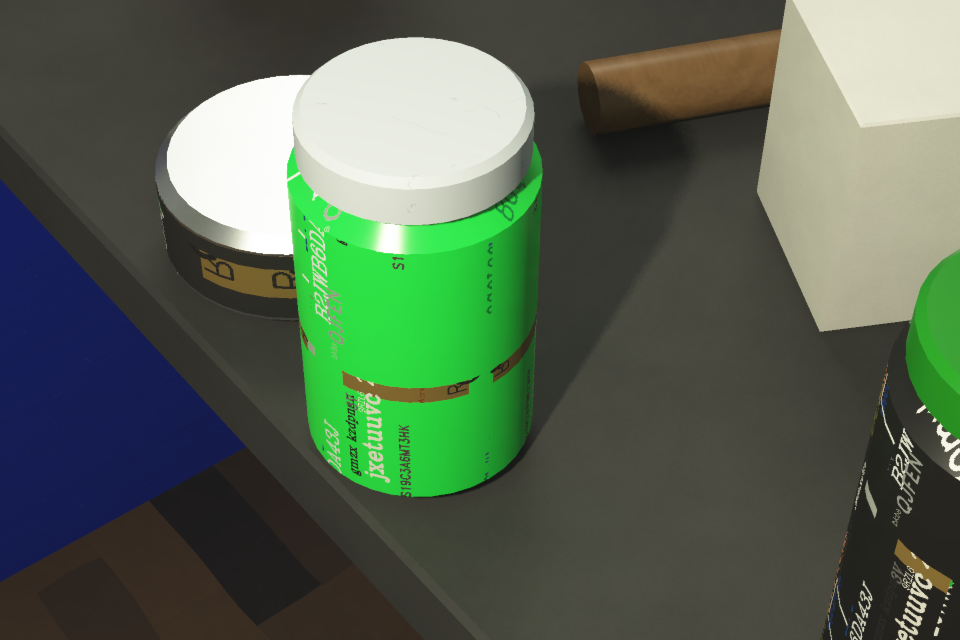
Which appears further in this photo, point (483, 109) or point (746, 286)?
point (746, 286)

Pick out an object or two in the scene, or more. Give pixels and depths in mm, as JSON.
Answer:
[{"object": "jar", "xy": [416, 262], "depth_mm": 424}]

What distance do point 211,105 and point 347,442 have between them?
13.9 centimetres

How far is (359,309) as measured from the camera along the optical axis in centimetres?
43.9

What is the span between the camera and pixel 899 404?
0.37 m

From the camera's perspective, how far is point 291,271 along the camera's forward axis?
1.712 feet

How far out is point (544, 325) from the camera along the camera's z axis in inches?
21.30

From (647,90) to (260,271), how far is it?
0.498 feet

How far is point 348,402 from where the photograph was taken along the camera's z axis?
0.47 m

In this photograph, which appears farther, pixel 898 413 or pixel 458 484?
pixel 458 484

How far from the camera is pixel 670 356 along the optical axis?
0.53 m

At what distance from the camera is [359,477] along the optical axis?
486mm

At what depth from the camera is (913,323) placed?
0.37 m

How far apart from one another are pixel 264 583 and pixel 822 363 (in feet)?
2.82

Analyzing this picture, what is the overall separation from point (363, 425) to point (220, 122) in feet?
0.44

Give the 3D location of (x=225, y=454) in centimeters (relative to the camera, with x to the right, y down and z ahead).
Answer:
(-20.2, 10.7, 141.2)

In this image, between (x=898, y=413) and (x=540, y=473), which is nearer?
(x=898, y=413)

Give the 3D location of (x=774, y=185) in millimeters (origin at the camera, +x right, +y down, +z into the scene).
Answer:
(94, -43, 566)
